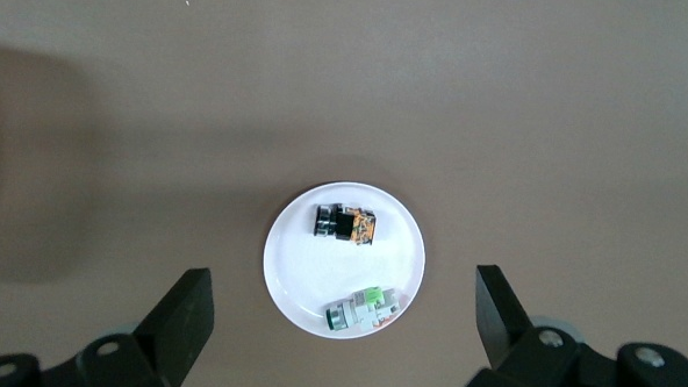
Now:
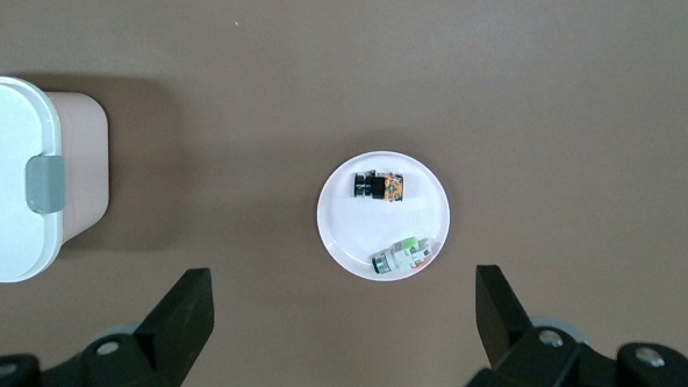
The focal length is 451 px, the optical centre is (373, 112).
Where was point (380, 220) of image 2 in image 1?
[340, 263]
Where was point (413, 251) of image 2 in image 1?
[378, 306]
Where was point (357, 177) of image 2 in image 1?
[320, 211]
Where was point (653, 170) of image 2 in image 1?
[647, 229]
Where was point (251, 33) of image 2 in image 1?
[205, 17]
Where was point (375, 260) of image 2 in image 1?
[330, 314]
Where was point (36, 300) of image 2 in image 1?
out of view
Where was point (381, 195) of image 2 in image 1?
[347, 236]
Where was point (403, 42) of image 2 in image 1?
[393, 54]
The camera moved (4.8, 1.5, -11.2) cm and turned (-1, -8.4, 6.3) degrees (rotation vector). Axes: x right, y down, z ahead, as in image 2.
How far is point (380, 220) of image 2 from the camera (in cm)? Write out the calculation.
Match in image 1: (340, 263)
Lens distortion: small
Corrected for the turn = (340, 263) rotated by (1, 8.4, -6.3) degrees = (422, 254)
Shift in x = 422 - 380 = 42 px
Pixels from centre = 422 - 373 = 49 px
Depth = (focal length × move right - pixels from centre × move ahead) / shift = (451 × 4.8 - 49 × (-11.2)) / 42 = (2164.8 - (-548.8)) / 42 = 2713.6 / 42 = 64.6 cm
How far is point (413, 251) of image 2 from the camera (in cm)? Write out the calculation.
Match in image 1: (378, 306)
Lens distortion: small
Corrected for the turn = (378, 306) rotated by (1, 8.4, -6.3) degrees = (465, 294)
Shift in x = 465 - 413 = 52 px
Pixels from centre = 465 - 373 = 92 px
Depth = (focal length × move right - pixels from centre × move ahead) / shift = (451 × 4.8 - 92 × (-11.2)) / 52 = (2164.8 - (-1030.4)) / 52 = 3195.2 / 52 = 61.4 cm
